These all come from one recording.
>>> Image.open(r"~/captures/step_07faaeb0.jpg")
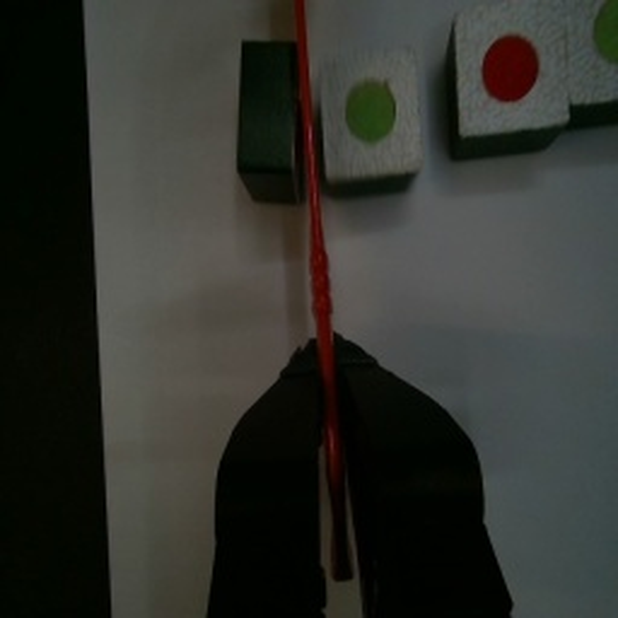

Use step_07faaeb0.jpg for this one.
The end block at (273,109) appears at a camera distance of 14.6cm.
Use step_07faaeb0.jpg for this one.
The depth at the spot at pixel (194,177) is 18.4cm.
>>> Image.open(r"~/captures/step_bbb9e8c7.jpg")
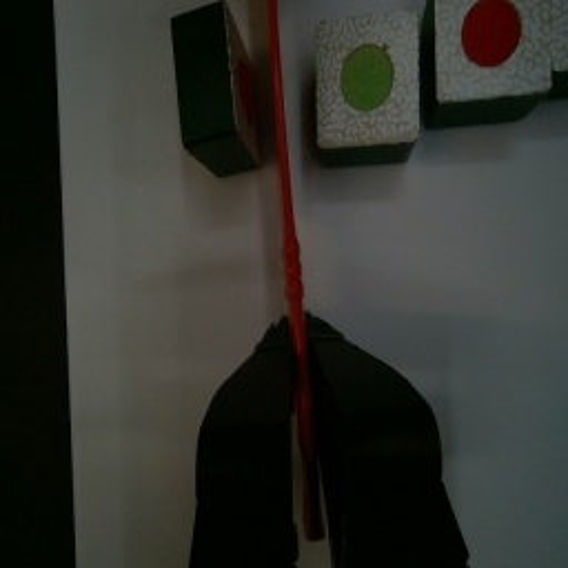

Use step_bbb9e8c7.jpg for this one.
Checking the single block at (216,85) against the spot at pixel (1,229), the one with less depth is the single block at (216,85).
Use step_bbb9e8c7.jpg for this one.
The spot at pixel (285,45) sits 14.5cm from the camera.
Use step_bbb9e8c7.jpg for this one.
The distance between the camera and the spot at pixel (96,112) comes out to 16.7cm.
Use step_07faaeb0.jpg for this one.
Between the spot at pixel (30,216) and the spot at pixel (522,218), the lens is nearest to the spot at pixel (522,218).
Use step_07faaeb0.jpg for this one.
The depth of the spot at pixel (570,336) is 15.3cm.
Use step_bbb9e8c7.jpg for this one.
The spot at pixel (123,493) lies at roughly 16.3cm from the camera.
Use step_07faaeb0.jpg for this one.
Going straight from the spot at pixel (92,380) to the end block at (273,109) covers 13.5cm.
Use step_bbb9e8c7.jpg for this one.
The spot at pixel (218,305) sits 15.7cm from the camera.
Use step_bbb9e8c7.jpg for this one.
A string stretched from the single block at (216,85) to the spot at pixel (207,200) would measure 5.0cm.
